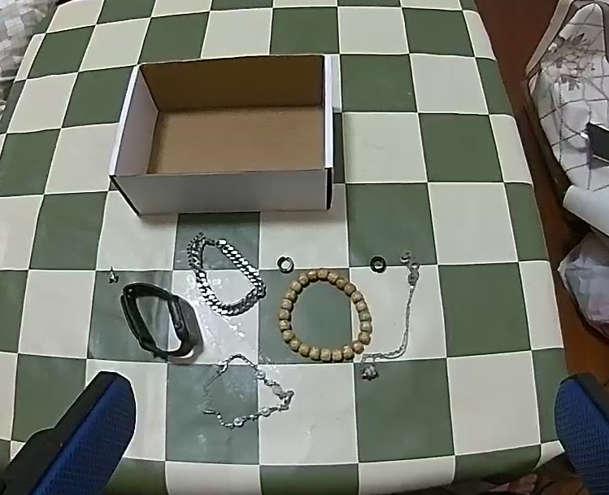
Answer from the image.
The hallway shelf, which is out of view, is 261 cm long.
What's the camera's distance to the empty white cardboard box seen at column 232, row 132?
48.4 centimetres
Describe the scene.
An open, empty box sits on a table with a green-and-cream checked covering. In front of it lie several accessories, including a beaded bracelet, silver-colored chains, small rings and a black wristband. Blue-and-black gripper fingers show at the lower corners.
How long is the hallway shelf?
The hallway shelf is 261 cm long.
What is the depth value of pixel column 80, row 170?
47.7 centimetres
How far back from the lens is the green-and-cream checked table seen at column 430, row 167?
46.4 centimetres
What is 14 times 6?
84
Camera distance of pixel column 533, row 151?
98.6 centimetres
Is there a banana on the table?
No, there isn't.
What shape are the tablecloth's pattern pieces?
Squares
